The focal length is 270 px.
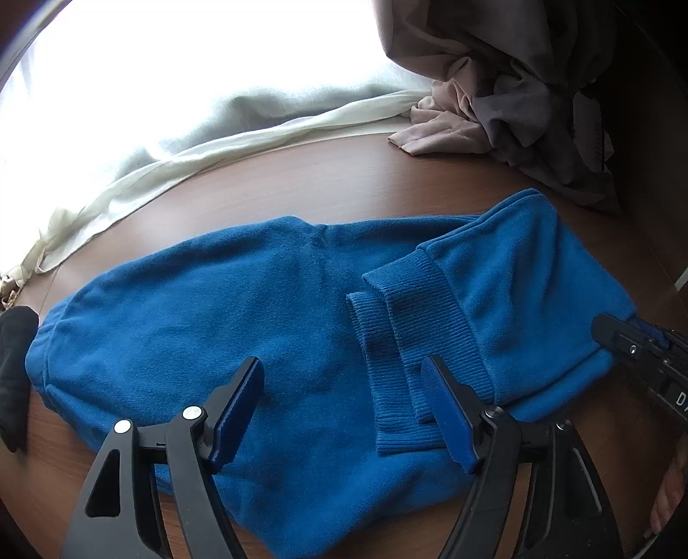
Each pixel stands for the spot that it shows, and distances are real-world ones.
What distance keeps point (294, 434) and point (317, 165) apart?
0.879 feet

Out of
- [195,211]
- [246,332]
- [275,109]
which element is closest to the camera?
[246,332]

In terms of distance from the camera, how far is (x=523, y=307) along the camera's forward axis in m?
0.118

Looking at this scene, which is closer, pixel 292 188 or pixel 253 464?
pixel 253 464

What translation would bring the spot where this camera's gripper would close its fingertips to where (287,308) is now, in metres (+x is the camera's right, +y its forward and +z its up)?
(-0.028, 0.006, 0.026)

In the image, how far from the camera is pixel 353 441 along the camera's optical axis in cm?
10.2

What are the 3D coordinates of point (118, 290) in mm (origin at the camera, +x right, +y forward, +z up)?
(-164, 142, 1)

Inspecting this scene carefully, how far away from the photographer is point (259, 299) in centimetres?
13.9

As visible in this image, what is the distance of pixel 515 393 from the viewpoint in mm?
94

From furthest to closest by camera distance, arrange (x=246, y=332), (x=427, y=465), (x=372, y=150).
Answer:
(x=372, y=150) > (x=246, y=332) > (x=427, y=465)

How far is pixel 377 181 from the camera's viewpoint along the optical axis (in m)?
0.243

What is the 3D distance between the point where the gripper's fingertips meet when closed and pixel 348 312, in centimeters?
2.5

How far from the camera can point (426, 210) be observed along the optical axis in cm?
21.1

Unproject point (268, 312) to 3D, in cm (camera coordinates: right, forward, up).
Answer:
(-3.9, 13.6, -1.1)

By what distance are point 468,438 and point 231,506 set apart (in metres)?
0.096

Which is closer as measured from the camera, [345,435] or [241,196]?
[345,435]

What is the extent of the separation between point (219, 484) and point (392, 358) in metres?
0.099

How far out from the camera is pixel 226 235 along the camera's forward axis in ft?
0.520

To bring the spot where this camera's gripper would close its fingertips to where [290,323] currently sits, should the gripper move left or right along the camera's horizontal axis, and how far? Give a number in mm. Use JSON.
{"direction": "left", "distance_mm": 26}

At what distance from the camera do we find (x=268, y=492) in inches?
3.27

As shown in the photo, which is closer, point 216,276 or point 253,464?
point 253,464

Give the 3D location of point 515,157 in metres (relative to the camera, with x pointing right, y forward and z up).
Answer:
(0.208, 0.235, 0.161)

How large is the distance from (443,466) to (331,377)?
0.066 metres

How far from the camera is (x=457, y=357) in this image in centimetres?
11.0

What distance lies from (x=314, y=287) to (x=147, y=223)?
0.265 m

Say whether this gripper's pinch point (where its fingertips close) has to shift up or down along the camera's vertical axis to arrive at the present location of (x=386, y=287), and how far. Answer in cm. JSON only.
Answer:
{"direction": "up", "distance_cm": 3.7}

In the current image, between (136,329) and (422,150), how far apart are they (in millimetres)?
326
